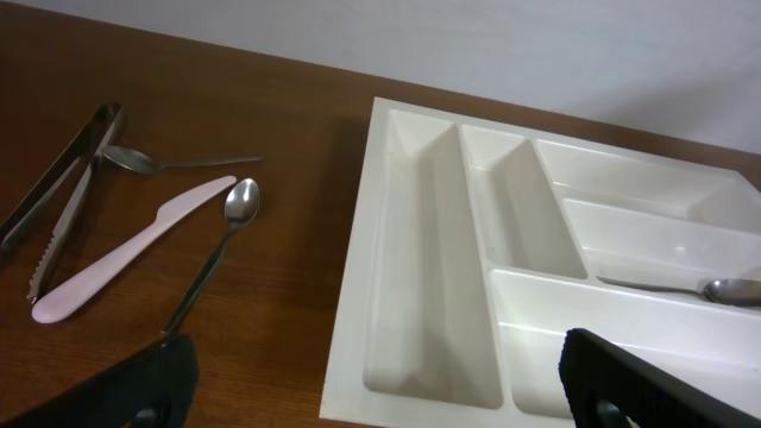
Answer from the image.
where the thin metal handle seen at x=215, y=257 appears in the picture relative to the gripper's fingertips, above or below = above
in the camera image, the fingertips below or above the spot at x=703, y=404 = above
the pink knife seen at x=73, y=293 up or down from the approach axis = down
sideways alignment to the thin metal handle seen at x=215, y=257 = 122 millimetres to the left
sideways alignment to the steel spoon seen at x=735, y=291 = 317 millimetres to the right
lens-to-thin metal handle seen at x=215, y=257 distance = 282 millimetres
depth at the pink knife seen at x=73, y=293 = 234 millimetres
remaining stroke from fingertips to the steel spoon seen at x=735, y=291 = 208 millimetres
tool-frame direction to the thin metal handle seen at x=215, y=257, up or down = down
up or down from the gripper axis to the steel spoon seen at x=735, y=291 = down
